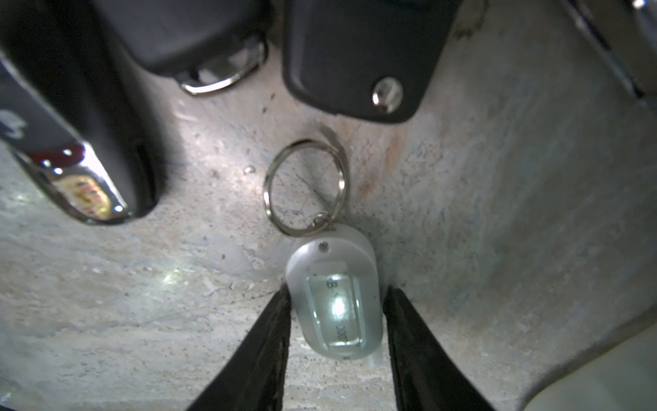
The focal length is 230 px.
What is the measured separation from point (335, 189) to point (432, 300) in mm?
61

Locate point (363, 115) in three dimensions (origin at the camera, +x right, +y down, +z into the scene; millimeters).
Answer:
(8, -20, 57)

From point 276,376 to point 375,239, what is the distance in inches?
2.08

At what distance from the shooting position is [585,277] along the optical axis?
3.74 inches

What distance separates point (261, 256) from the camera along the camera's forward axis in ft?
0.279

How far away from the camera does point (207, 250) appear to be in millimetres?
83

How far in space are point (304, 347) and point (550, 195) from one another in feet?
0.361

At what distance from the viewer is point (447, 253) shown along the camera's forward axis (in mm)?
88

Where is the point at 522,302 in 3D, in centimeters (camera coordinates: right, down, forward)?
(8.1, 3.9, 9.8)

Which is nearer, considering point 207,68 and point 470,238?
point 207,68

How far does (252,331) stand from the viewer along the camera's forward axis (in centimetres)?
6.8

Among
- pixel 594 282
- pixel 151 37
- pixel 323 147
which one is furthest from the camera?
pixel 594 282

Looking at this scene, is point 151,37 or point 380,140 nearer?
point 151,37

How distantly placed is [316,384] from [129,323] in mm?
84

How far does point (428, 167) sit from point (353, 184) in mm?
25

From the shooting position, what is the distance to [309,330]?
3.29 inches

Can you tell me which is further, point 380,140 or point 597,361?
point 597,361

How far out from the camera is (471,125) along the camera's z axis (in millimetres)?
72

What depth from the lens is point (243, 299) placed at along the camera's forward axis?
92 mm

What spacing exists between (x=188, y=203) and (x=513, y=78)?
0.351 feet

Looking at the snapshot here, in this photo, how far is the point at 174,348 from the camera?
98 mm

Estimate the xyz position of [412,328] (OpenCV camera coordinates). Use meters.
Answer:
(0.024, 0.035, 0.069)

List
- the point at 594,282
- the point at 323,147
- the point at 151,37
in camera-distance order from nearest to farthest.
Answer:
1. the point at 151,37
2. the point at 323,147
3. the point at 594,282
